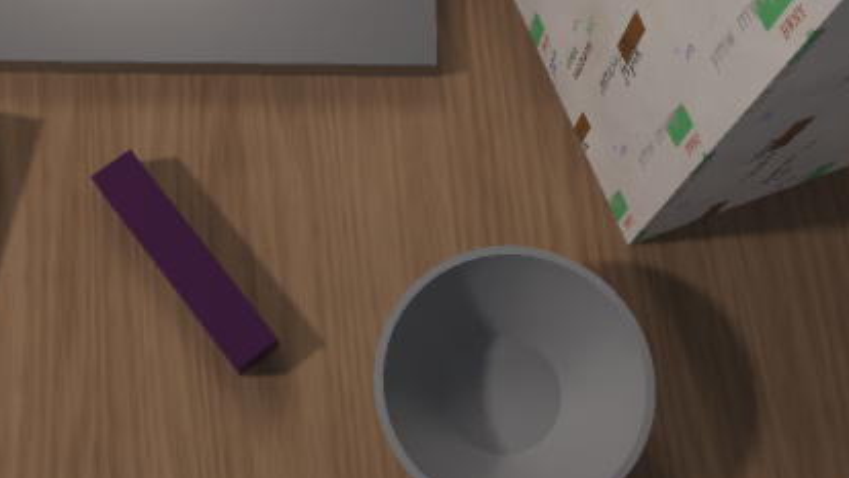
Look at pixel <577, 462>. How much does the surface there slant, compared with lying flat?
51°
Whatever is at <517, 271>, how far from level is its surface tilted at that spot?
57°
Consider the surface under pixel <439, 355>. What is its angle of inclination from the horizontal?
47°
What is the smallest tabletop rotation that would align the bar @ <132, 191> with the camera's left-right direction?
51°
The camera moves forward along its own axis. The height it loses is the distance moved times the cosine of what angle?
18°
